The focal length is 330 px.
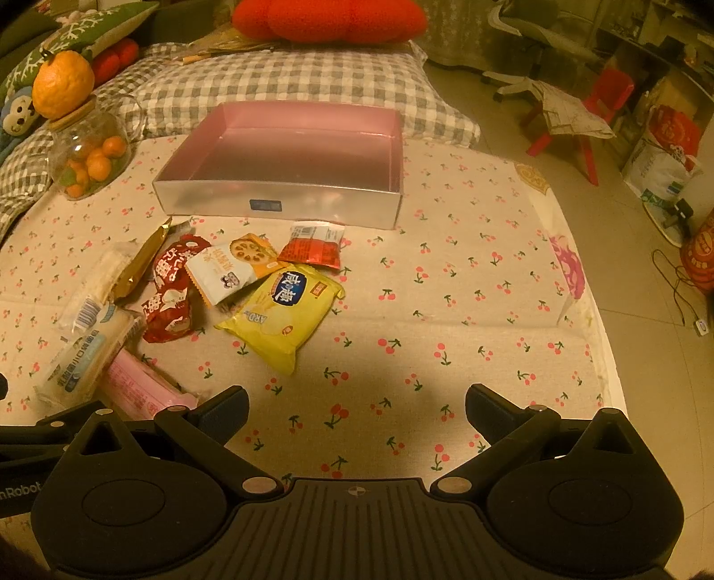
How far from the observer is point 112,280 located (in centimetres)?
24.8

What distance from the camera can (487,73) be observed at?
4.823 feet

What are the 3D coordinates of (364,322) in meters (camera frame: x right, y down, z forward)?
(0.005, 0.011, 0.256)

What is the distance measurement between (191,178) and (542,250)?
413mm

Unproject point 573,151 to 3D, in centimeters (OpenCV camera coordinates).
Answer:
(99.5, -72.2, 118.0)

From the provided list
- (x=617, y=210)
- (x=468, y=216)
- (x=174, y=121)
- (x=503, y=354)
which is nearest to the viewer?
(x=503, y=354)

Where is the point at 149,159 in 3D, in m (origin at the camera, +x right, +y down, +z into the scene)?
(-0.297, -0.211, 0.372)

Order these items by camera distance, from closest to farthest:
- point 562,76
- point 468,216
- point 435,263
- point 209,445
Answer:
point 209,445 < point 435,263 < point 468,216 < point 562,76

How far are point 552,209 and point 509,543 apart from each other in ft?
1.43

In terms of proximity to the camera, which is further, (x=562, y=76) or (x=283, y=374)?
(x=562, y=76)

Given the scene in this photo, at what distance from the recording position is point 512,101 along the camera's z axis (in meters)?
1.41

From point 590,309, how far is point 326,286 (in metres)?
0.26

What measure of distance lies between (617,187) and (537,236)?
1.30m

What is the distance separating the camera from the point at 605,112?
900mm

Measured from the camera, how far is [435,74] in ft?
4.94

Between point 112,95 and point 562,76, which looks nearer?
point 112,95

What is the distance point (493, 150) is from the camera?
1.04 metres

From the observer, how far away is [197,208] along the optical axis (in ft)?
0.98

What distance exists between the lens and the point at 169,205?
11.66 inches

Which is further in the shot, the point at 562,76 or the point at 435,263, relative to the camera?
the point at 562,76

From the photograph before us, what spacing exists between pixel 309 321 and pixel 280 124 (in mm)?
326

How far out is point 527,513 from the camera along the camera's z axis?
0.144ft

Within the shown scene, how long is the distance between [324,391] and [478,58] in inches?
85.38
